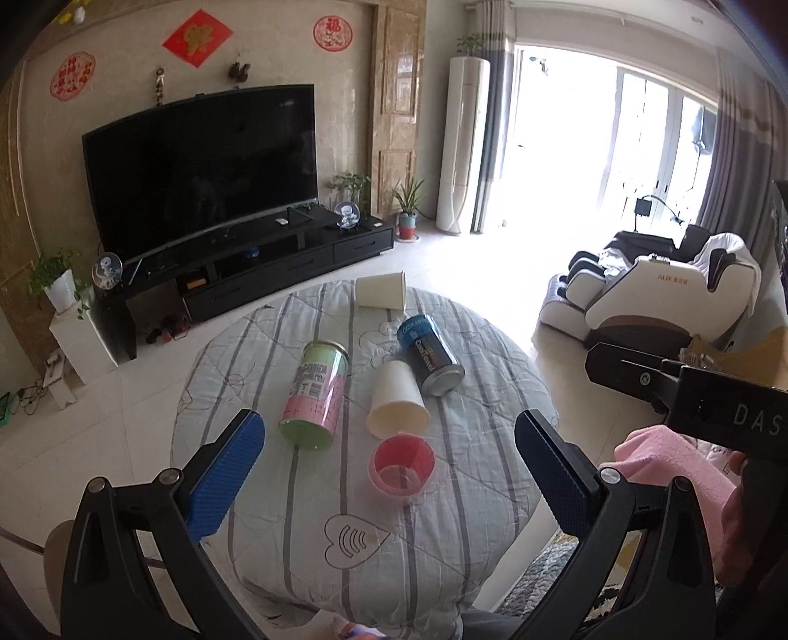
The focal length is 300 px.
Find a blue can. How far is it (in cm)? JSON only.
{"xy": [430, 356], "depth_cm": 40.0}
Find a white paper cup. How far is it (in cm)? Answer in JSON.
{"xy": [397, 406], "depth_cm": 32.8}
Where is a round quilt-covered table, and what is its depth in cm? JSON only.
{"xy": [306, 542], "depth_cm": 24.7}
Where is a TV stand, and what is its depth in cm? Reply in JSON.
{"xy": [246, 271], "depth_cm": 162.5}
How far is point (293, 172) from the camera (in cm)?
169.9
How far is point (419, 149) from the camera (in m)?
2.419
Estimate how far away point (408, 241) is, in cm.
256.2
